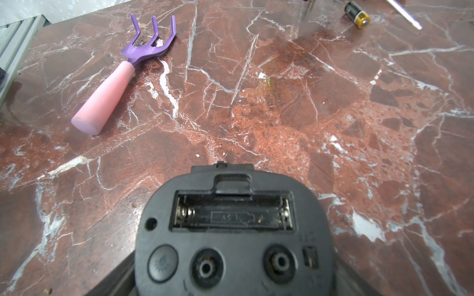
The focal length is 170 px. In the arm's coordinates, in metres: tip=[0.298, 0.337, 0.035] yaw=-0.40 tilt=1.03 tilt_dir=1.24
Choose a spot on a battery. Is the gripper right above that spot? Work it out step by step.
Battery: pixel (358, 15)
Going straight down, the gripper lands at: (237, 247)
Offset right in the picture ≈ 0.173 m
Offset up in the picture ≈ 0.264 m
Picture right, in the arm's axes = (cos(yaw), sin(yaw)) = (cos(-0.40), sin(-0.40)) = (0.921, -0.389)
Picture up, in the arm's axes = (-sin(yaw), cos(yaw)) = (0.389, 0.921)
Move = offset right * picture right + offset up * picture up = 0.173 * (0.921, -0.389) + 0.264 * (0.389, 0.921) = (0.262, 0.176) m
New position = tip + move = (0.298, 0.337) + (0.262, 0.176) = (0.560, 0.513) m
Distance to move = sqrt(0.262^2 + 0.176^2) = 0.316 m
Lined up (within 0.02 m)? 0.316 >= 0.02, so no
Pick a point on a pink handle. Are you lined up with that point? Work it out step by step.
Pink handle: pixel (89, 119)
Going straight down, the gripper lands at: (237, 247)
Offset right in the picture ≈ -0.152 m
Offset up in the picture ≈ 0.107 m
Picture right, in the arm's axes = (cos(yaw), sin(yaw)) = (cos(-0.40), sin(-0.40)) = (0.921, -0.389)
Picture up, in the arm's axes = (-sin(yaw), cos(yaw)) = (0.389, 0.921)
Move = offset right * picture right + offset up * picture up = -0.152 * (0.921, -0.389) + 0.107 * (0.389, 0.921) = (-0.098, 0.158) m
New position = tip + move = (0.298, 0.337) + (-0.098, 0.158) = (0.200, 0.495) m
Distance to move = sqrt((-0.098)^2 + 0.158^2) = 0.186 m
Lined up (within 0.02 m)? 0.186 >= 0.02, so no
